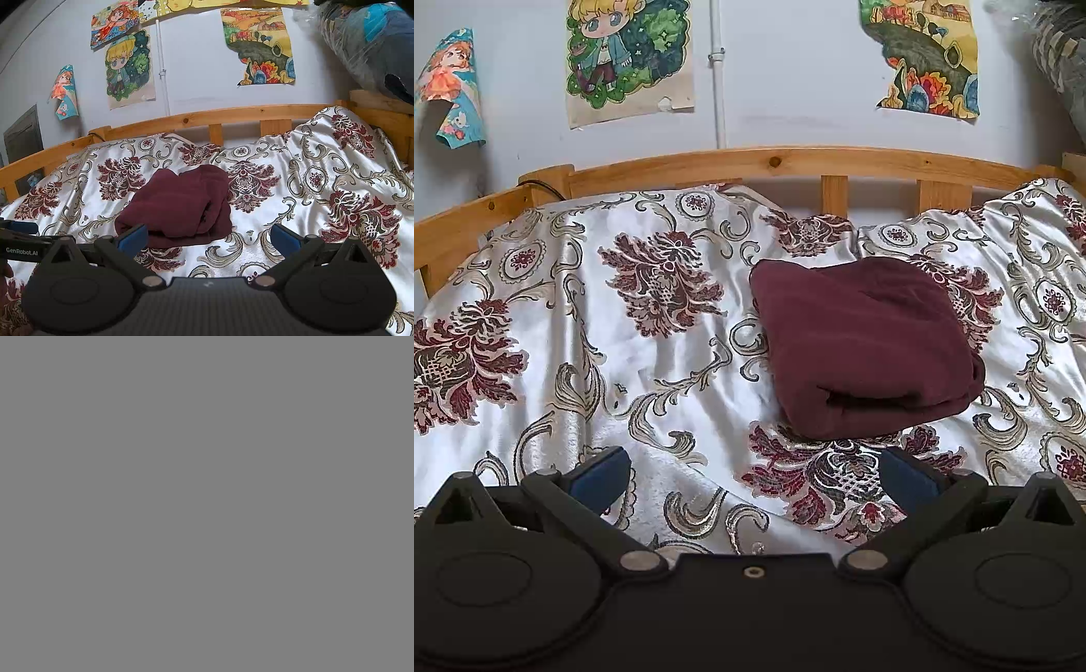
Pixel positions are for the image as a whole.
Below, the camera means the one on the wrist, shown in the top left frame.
Could you tell me how far apart the garment located at (178,204) and the spot at (176,35) really are? A rough figure will do.
Estimated: 733 millimeters.

Judging from the image, how far is the hump located at (344,140) from the spot at (241,93)? A rough figure will do.
Best guess: 447 millimeters.

Distance of the garment located at (178,204) from the lens? A rough figure will do.
It's 334 millimeters away.

The spot at (241,93) nearer to the lens than the spot at (113,122)? Write 1 for yes and 0 for no.
1

Which one's nearer, the hump located at (344,140) or the spot at (176,35)?
Going with the hump located at (344,140).

